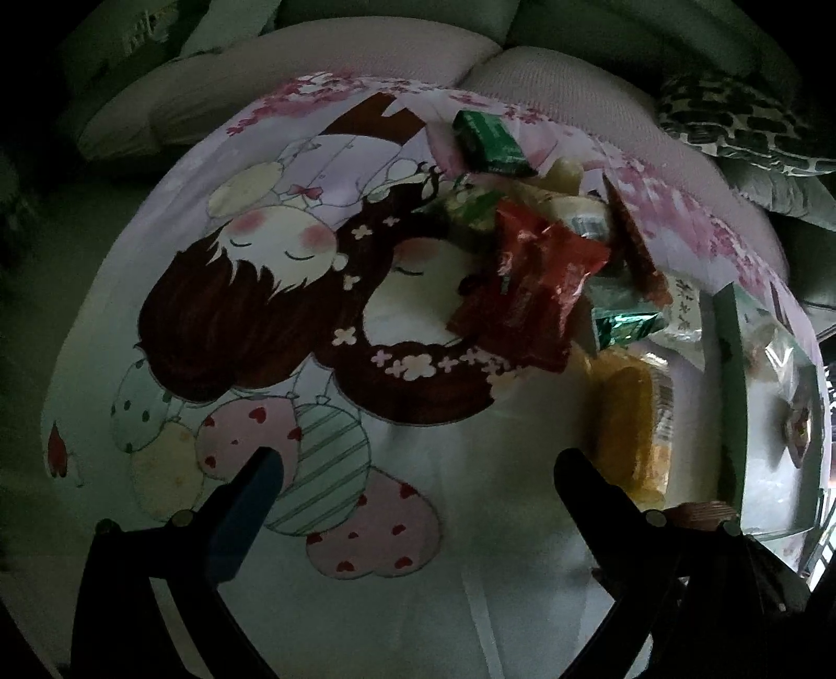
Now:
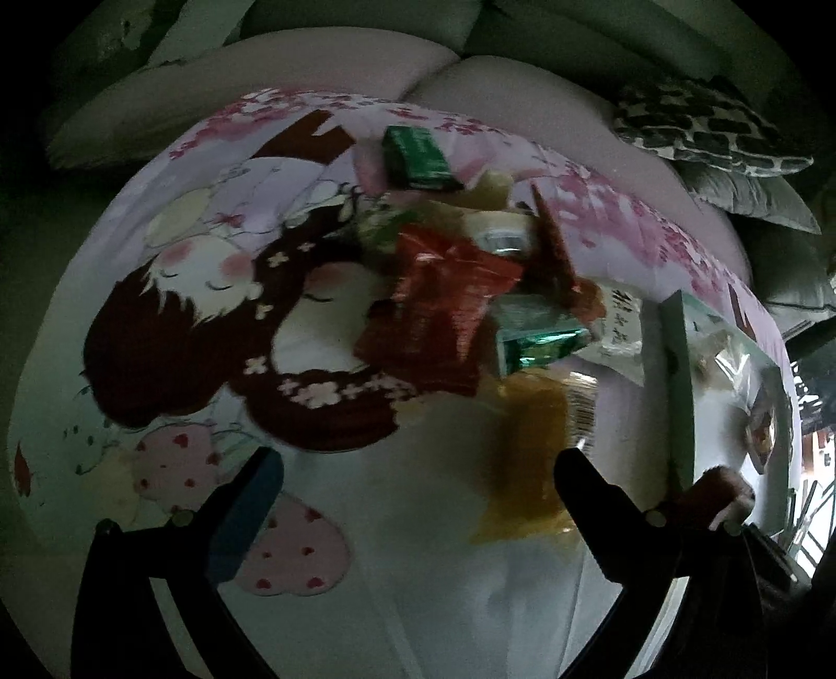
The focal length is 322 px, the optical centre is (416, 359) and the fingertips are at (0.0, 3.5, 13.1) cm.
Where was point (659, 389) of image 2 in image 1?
[714, 377]
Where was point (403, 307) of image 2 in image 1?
[509, 281]
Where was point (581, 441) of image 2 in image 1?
[665, 415]
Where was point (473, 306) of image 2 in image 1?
[574, 283]
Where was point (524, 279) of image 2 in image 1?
[609, 262]
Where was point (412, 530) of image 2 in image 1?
[505, 505]
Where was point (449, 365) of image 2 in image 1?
[547, 340]
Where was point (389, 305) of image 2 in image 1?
[491, 279]
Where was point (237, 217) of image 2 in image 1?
[315, 189]
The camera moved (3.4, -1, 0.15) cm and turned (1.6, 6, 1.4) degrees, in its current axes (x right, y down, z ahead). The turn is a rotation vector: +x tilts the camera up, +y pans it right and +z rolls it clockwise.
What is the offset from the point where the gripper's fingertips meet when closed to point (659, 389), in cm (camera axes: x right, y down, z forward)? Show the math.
Match in image 1: (714, 377)
Lens distortion: too large to triangulate
Depth ~ 20.3 cm
Right of the camera ~ 19.5 cm
Down from the camera ~ 2.4 cm
From the fingertips = (right, down, depth) - fingertips = (19.5, 2.4, 20.3) - (0.0, 3.5, 13.1) = (19.5, -1.1, 7.2) cm
Is that point where the fingertips would close? no
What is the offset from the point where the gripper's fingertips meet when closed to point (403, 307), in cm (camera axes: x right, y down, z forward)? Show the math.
Match in image 1: (509, 281)
Lens distortion: small
With the camera's turn undone = (509, 281) rotated by (-1.6, -6, -1.4) degrees = (471, 290)
Shift in x = 471 - 403 = 68 px
Pixels from centre = 471 - 416 = 55 px
Depth = (focal length * move right - pixels from centre * move ahead) / shift = (322 * 3.4 - 55 * 0.15) / 68 = (1094.8 - 8.25) / 68 = 1086.55 / 68 = 16.0 cm
Right of the camera = (x - centre x) * depth / focal length = (403 - 416) * 16.0 / 322 = -0.6 cm
Down from the camera = (y - centre y) * depth / focal length = (307 - 359) * 16.0 / 322 = -2.6 cm
From the fingertips = (right, down, depth) - fingertips = (-0.6, -2.6, 16.0) - (0.0, 3.5, 13.1) = (-0.6, -6.1, 2.9) cm
Is that point where the fingertips would close? no
